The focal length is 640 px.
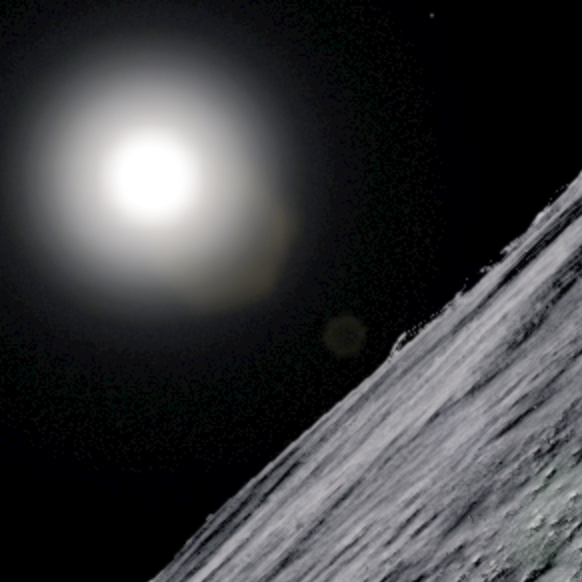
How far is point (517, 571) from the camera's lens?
504cm

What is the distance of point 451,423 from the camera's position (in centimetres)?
1426

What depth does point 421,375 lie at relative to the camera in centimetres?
3459

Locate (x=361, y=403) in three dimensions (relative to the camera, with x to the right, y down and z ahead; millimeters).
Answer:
(6364, 10142, 55582)

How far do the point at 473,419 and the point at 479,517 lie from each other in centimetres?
566

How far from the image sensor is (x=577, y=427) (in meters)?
7.08

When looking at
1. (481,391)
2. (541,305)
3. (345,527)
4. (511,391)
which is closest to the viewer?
(511,391)

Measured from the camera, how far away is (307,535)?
1783 cm

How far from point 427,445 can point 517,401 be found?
4189 mm

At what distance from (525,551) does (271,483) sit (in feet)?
201

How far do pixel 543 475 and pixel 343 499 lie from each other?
12.2 meters

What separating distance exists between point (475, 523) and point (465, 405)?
8.04m

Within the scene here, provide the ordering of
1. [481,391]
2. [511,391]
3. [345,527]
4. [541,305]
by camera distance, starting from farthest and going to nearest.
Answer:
1. [541,305]
2. [481,391]
3. [345,527]
4. [511,391]

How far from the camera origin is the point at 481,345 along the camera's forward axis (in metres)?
22.0

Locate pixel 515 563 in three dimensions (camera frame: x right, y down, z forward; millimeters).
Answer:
(1994, 2438, 5207)

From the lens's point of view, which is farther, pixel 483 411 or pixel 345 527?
pixel 345 527

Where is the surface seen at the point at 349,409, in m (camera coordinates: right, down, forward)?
(5.78, 11.63, 60.63)

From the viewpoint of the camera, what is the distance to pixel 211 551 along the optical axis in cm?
5721

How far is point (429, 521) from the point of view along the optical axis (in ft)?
27.9

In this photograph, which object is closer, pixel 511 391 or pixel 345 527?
pixel 511 391

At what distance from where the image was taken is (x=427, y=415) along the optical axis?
1840cm

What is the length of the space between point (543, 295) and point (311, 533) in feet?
34.2
